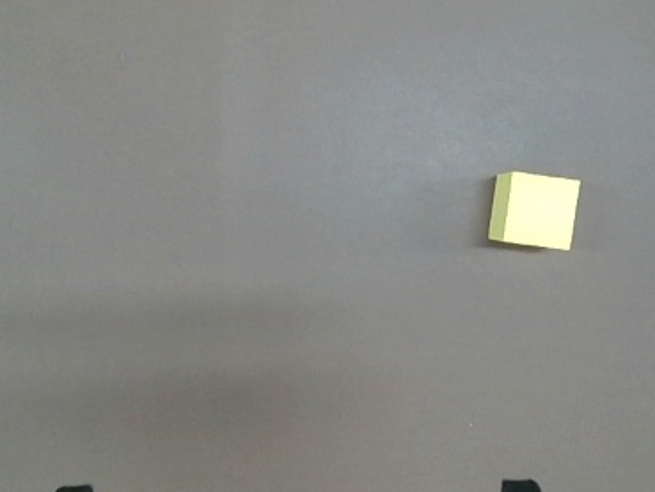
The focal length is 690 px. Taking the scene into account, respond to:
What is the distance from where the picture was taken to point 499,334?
660mm

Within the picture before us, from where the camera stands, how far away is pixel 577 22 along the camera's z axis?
638mm

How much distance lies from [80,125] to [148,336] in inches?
8.26

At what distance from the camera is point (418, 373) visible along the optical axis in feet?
2.179

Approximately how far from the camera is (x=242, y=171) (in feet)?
2.138

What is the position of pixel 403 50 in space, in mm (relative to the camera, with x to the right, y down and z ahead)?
(72, -183, 641)

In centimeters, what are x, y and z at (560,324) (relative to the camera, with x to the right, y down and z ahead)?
(22.5, 7.6, 65.9)

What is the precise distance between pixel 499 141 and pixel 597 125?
0.095m

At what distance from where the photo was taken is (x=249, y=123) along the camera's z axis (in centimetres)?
64.8

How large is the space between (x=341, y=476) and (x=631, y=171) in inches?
16.01

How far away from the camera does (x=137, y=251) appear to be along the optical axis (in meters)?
0.658

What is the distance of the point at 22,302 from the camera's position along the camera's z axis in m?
0.663

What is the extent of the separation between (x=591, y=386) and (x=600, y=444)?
6.0 cm

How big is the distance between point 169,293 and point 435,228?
262 mm

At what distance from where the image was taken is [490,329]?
0.660m

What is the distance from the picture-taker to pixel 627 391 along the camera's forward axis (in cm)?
66.3

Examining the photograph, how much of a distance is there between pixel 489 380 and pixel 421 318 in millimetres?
90

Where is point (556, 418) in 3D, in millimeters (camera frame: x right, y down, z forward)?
(224, 169, 666)
